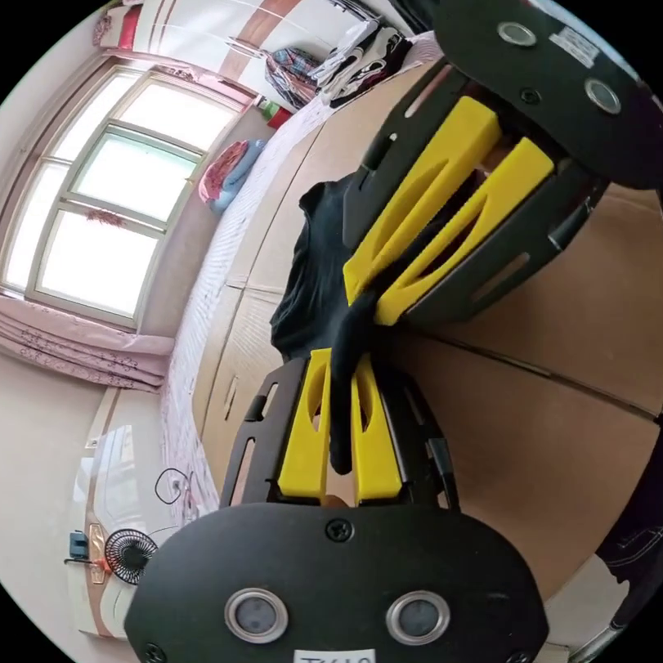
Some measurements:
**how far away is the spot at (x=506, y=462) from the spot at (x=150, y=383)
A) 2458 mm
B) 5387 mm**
A

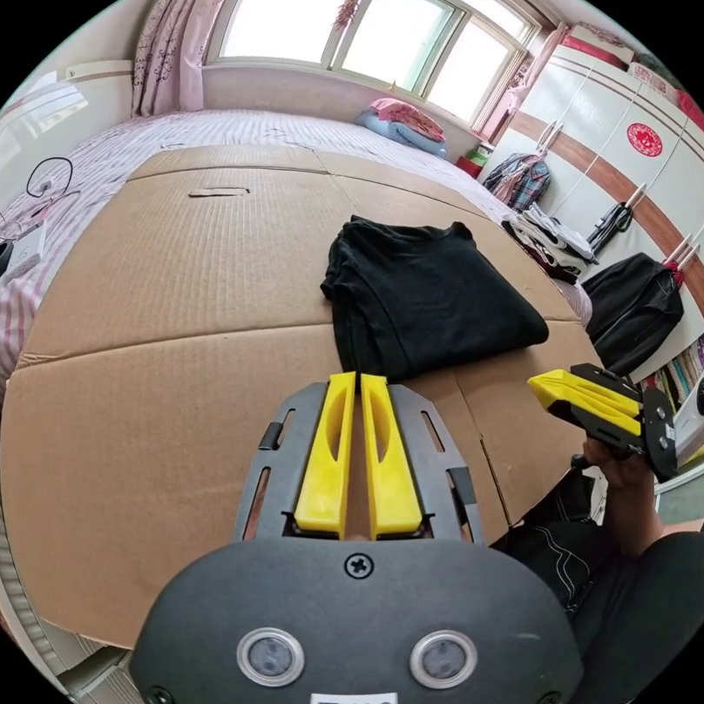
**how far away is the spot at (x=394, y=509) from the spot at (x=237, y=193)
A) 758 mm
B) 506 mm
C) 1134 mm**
B

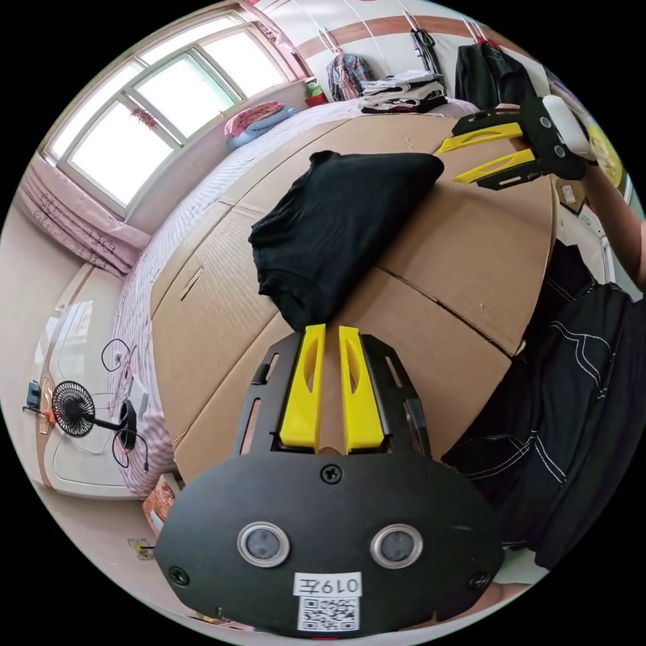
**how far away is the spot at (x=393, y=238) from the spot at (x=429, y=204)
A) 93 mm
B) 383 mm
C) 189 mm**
A

